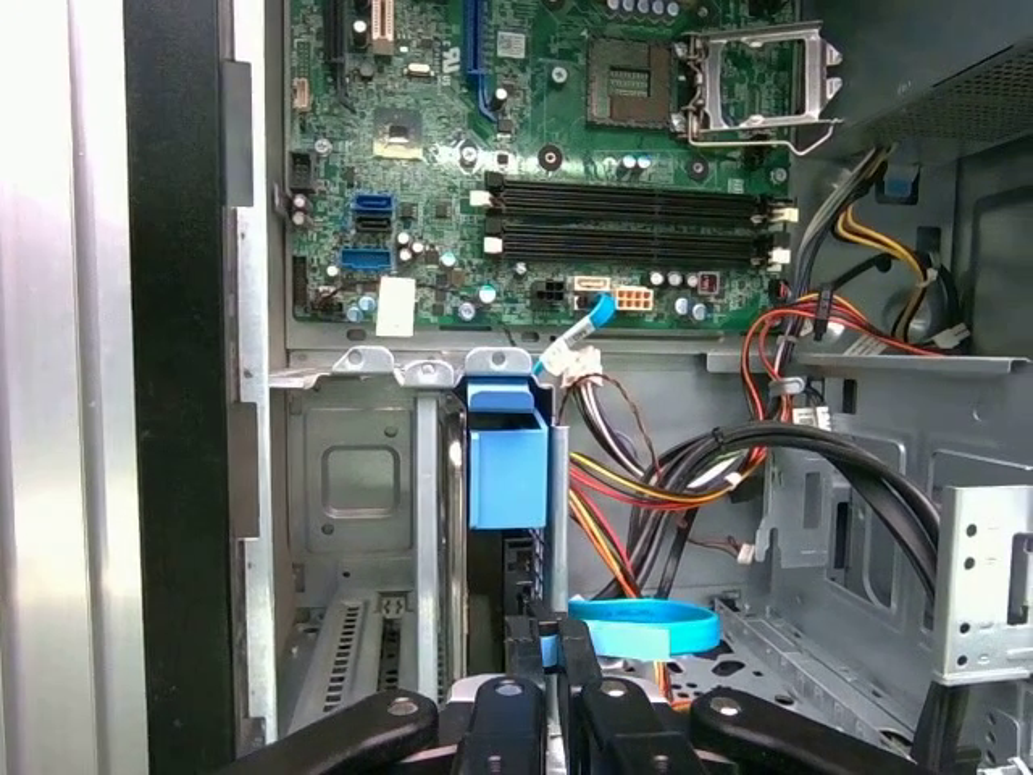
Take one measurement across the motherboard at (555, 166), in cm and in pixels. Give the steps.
True span ≈ 24.3 cm
Edge pixels: (288, 166), (788, 166)
Apparent span = 788 - 288 = 500 px
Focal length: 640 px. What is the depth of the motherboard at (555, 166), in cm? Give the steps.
Distance from the camera = focal length * true span / apparent span = 640 * 24.3 / 500 = 31.1 cm
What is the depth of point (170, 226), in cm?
13.6
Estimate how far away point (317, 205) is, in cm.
28.8
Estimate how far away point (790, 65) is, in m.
0.313
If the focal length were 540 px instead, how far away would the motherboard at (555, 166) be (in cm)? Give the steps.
Distance from the camera = focal length * true span / apparent span = 540 * 24.3 / 500 = 26.2 cm
